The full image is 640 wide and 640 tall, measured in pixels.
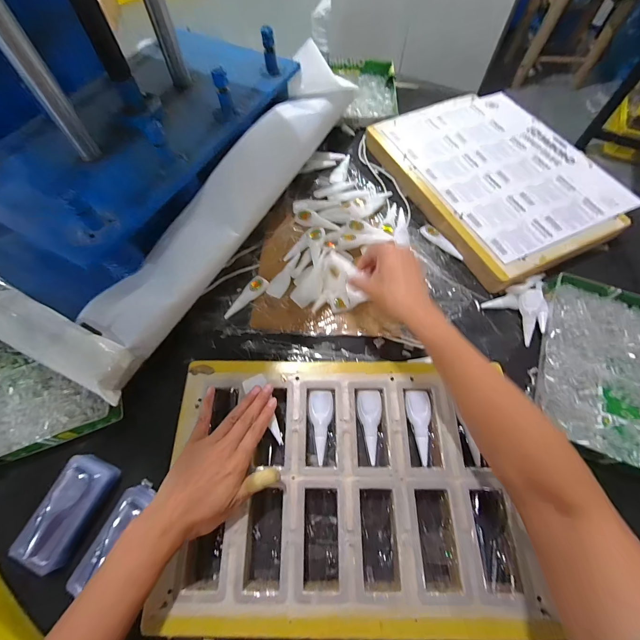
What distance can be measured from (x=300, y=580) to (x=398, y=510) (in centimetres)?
12.4

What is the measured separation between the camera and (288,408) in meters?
0.398

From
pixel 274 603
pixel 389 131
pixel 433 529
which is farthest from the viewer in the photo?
pixel 389 131

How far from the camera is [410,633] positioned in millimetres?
315

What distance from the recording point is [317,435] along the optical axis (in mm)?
389

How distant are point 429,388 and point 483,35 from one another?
2.270 meters

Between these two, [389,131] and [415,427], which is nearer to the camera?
[415,427]

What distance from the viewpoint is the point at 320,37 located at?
2207 mm

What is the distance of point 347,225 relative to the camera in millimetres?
536

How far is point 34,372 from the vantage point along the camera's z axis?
44.2 cm

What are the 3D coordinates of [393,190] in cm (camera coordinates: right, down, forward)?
(14.2, -25.1, 61.0)

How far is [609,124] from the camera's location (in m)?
1.831

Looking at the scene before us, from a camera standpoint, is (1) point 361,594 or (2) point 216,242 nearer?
(1) point 361,594

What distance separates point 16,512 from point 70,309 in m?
0.283

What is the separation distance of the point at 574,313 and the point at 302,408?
42.9 centimetres

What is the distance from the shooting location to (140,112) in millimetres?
453

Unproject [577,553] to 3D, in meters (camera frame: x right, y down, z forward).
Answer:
(0.195, 0.177, 0.245)

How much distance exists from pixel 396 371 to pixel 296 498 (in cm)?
19.3

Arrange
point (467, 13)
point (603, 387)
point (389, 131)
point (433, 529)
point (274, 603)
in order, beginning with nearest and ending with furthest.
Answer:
point (274, 603) < point (433, 529) < point (603, 387) < point (389, 131) < point (467, 13)

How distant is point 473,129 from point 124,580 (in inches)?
33.60

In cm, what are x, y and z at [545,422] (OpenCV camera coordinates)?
(20.2, 9.2, 28.8)

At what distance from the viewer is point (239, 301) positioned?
492 millimetres

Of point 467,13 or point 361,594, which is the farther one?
point 467,13
